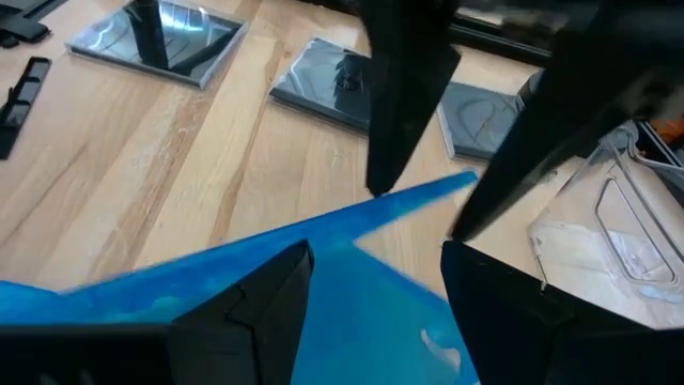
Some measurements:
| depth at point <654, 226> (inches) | 7.8 |
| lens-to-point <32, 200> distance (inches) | 8.8 |
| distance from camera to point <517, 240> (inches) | 12.1 |
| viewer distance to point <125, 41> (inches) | 13.4 |
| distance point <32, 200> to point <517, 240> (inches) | 14.5 |
